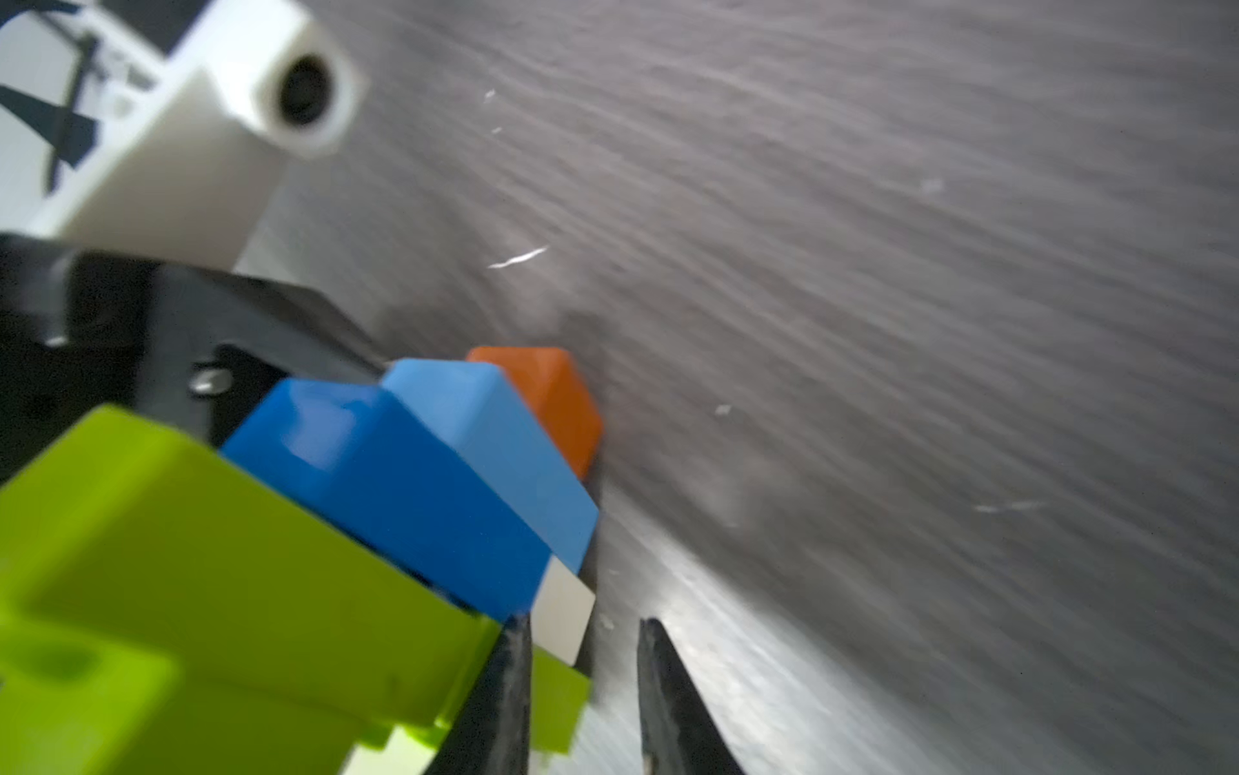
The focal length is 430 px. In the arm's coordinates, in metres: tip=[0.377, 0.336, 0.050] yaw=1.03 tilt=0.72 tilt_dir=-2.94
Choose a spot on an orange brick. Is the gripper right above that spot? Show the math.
Orange brick: at (570, 402)
Spot straight below the gripper: (677, 591)
Error right in the picture: about -0.022 m
Error up in the picture: about 0.049 m
Picture right, in the arm's axes = (cos(yaw), sin(yaw)) = (cos(1.03), sin(1.03)) = (0.515, 0.857)
Picture up, in the arm's axes = (-sin(yaw), cos(yaw)) = (-0.857, 0.515)
Move = error right * picture right + error up * picture up = -0.022 * (0.515, 0.857) + 0.049 * (-0.857, 0.515) = (-0.053, 0.006) m
New position = tip + move = (0.377, 0.336) + (-0.053, 0.006) = (0.324, 0.342) m
Distance to move = sqrt((-0.053)^2 + 0.006^2) = 0.053 m
Lined up (within 0.02 m)? 0.053 >= 0.02, so no
